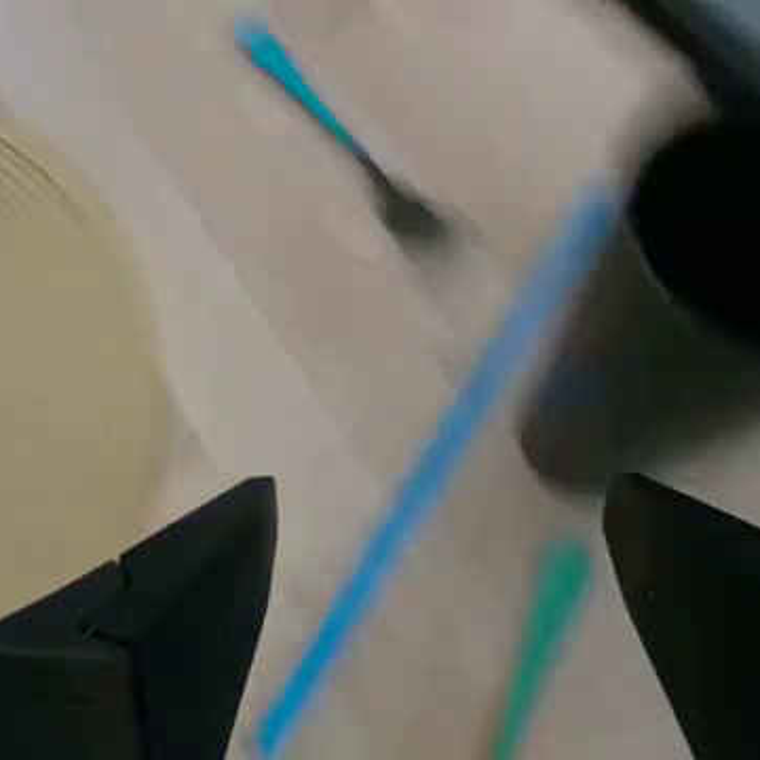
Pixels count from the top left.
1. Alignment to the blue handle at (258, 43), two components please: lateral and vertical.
6.7cm to the left; 9.5cm up.
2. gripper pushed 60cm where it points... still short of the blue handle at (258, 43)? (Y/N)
N.
